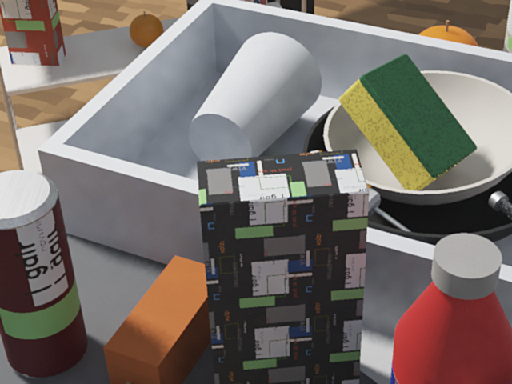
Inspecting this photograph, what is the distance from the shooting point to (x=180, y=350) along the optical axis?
600 millimetres

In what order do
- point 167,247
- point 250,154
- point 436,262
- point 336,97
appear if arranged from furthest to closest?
point 336,97 > point 250,154 > point 167,247 > point 436,262

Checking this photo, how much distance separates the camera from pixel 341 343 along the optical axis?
564 millimetres

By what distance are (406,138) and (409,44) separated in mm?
142

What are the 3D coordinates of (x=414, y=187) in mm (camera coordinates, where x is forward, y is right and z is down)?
(696, 114, -3)

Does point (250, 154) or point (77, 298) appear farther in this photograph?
point (250, 154)

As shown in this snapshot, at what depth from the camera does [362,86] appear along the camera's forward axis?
0.694 m

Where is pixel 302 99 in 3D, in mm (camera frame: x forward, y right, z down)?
(787, 37, -75)

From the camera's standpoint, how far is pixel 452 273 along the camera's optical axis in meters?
0.424

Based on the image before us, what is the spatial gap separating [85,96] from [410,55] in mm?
1298

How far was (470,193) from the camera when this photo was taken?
67.4 cm

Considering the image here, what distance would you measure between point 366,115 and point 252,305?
21.7cm

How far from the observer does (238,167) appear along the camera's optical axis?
51.5cm

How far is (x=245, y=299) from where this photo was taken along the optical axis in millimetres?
536

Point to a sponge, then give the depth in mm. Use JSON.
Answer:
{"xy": [407, 123], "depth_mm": 689}

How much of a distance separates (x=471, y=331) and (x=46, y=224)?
0.821 feet

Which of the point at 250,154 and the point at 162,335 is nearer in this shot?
the point at 162,335

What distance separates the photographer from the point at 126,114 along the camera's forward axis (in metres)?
0.770

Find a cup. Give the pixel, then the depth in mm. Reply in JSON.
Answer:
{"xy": [256, 98], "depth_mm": 748}
